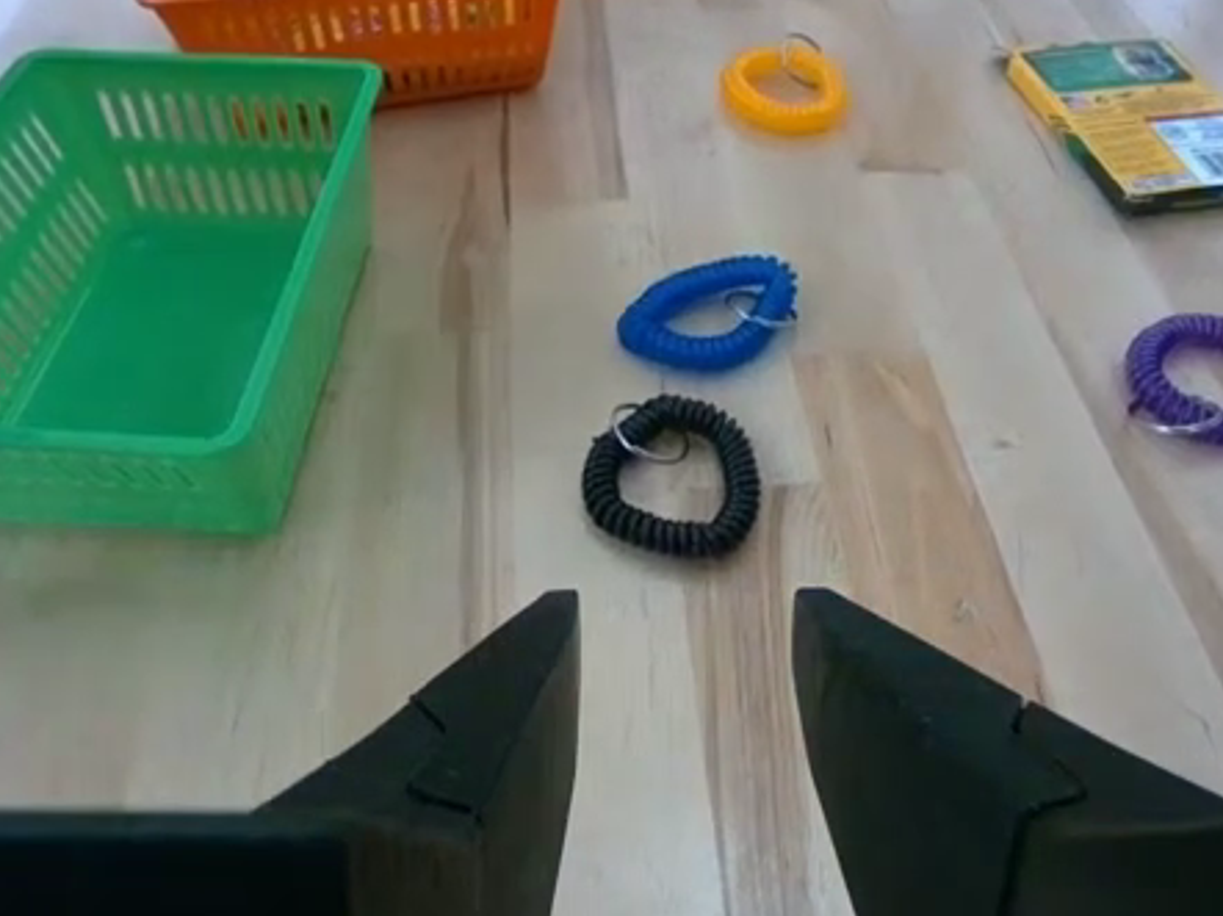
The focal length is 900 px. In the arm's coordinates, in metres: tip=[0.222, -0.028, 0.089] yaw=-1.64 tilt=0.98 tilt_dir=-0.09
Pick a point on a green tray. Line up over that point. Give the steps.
Green tray: pixel (53, 361)
Where the gripper would land: (651, 842)
Error right in the image ≈ -0.178 m
Error up in the image ≈ 0.137 m
Image right, in the arm's axes = (cos(yaw), sin(yaw)) = (cos(-1.64), sin(-1.64)) = (-0.069, -0.998)
Image up, in the arm's axes = (-sin(yaw), cos(yaw)) = (0.998, -0.069)
Move = error right * image right + error up * image up = -0.178 * (-0.069, -0.998) + 0.137 * (0.998, -0.069) = (0.149, 0.168) m
Target = tip + move = (0.222, -0.028) + (0.149, 0.168) = (0.371, 0.140) m
Length of the move = sqrt(0.149^2 + 0.168^2) = 0.225 m
Already lined up (within 0.02 m)? 0.225 >= 0.02, so no
